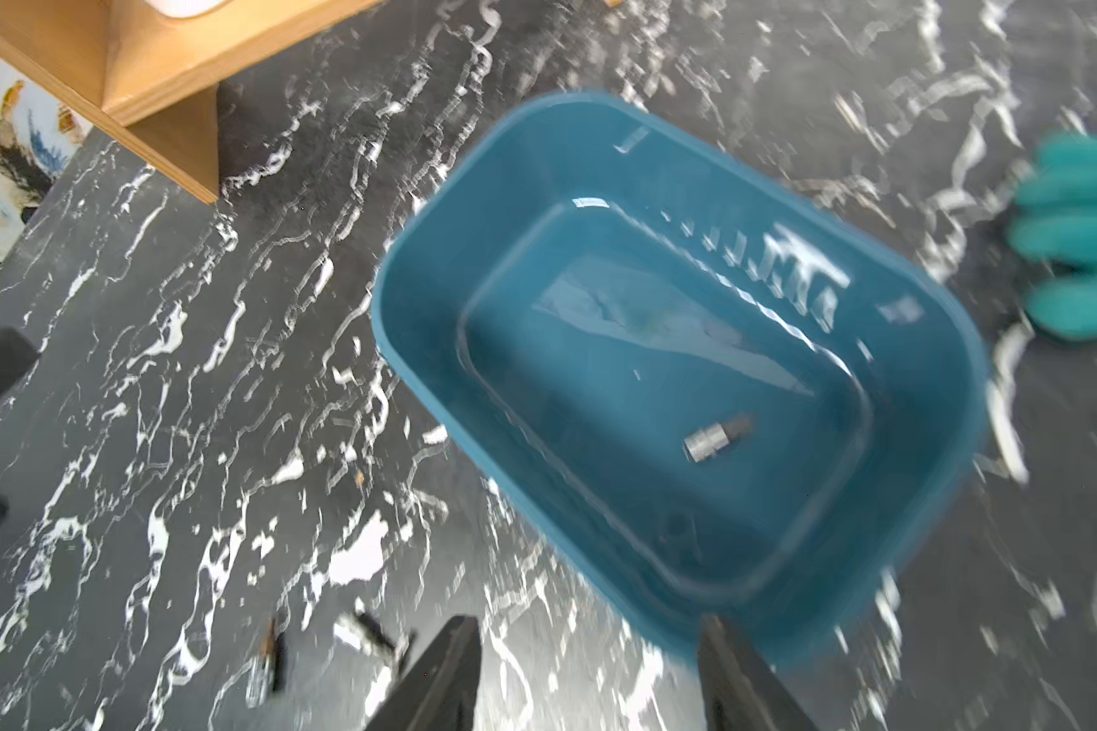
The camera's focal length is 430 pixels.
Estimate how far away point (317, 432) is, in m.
0.276
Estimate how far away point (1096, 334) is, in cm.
19.5
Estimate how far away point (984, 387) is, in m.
0.148
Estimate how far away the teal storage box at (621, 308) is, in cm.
18.0
